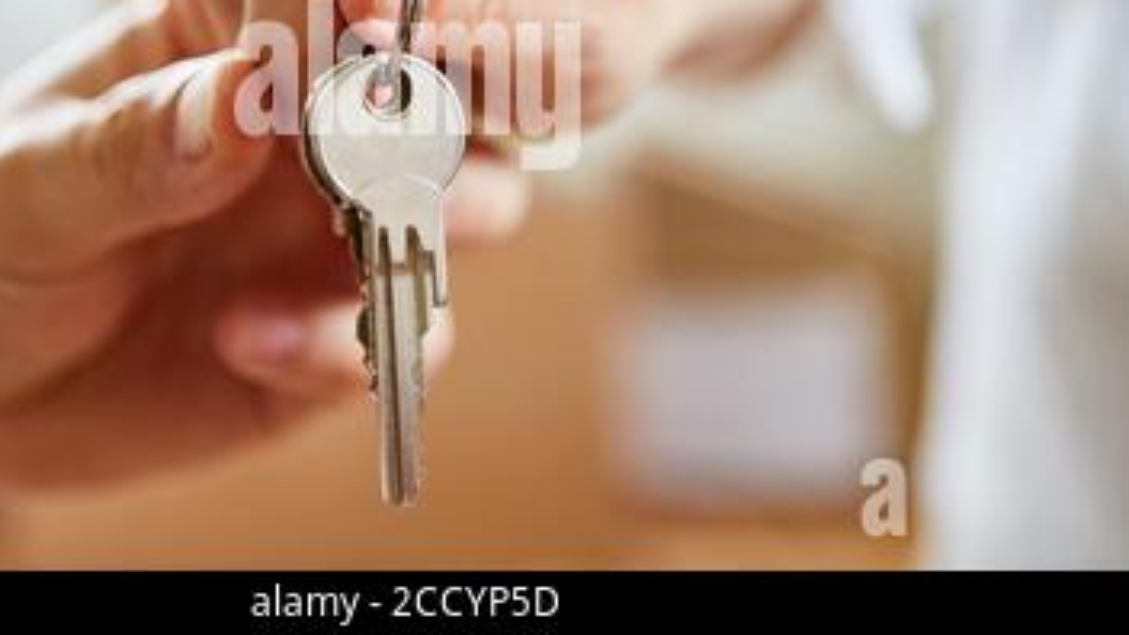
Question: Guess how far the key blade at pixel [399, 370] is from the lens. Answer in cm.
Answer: 36.4 cm

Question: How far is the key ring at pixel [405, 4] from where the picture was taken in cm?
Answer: 36.0 cm

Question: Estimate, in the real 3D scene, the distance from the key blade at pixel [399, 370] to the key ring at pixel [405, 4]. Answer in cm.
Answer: 4.5 cm

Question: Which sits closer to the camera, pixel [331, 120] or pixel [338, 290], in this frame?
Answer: pixel [331, 120]

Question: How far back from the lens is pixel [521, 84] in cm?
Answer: 41.5 cm

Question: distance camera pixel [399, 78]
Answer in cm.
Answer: 35.9 cm

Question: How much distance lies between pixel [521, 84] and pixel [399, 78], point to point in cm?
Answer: 5.8 cm

